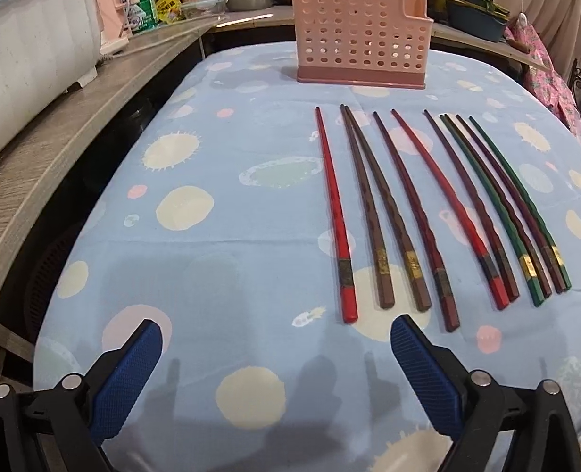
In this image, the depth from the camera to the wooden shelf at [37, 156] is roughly 18.0 centimeters.
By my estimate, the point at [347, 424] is 11.8 centimeters from the camera.
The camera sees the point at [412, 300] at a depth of 15.9 centimeters.
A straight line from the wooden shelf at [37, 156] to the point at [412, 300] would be 32.1 centimeters long.
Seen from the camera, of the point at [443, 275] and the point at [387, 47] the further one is the point at [387, 47].
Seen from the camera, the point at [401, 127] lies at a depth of 27.4 centimeters.
